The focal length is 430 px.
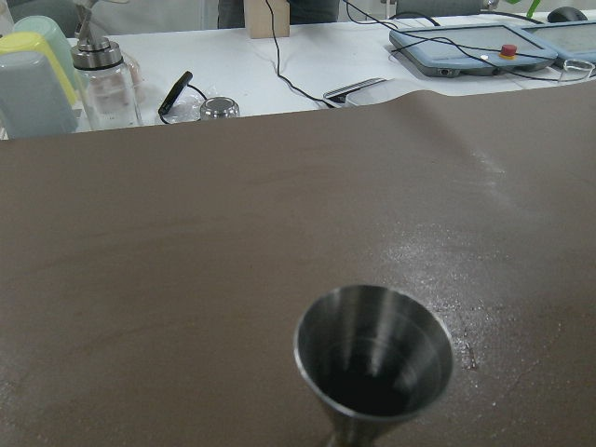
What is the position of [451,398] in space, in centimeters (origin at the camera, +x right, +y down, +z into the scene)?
(8.4, 9.5, 23.9)

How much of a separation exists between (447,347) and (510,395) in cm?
11.3

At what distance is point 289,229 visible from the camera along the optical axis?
0.343 metres

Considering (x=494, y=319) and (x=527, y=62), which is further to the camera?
(x=527, y=62)

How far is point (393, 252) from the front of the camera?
1.066 feet

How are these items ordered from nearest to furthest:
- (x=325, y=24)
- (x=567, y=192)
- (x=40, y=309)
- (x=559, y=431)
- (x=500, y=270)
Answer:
(x=559, y=431), (x=40, y=309), (x=500, y=270), (x=567, y=192), (x=325, y=24)

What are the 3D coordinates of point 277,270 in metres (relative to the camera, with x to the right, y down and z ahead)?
(-0.015, 0.032, 0.309)

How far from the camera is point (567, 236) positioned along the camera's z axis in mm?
344

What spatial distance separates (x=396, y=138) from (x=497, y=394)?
28.7 cm

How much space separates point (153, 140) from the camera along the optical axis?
1.461 feet

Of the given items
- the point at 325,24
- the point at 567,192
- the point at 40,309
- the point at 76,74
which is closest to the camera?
the point at 40,309

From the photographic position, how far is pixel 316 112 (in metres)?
0.501

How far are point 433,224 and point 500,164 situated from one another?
0.127 metres

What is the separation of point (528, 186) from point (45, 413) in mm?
405

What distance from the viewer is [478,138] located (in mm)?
462

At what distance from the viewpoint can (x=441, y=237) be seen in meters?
0.339

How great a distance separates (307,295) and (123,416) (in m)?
0.129

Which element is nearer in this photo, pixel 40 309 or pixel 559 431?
pixel 559 431

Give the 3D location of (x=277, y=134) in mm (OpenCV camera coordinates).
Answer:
(-22, -97, 459)

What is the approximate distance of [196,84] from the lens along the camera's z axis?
31.99 inches

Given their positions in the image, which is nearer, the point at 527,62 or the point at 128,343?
the point at 128,343

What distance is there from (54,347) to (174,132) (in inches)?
10.40

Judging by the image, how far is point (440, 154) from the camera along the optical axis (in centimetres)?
43.5
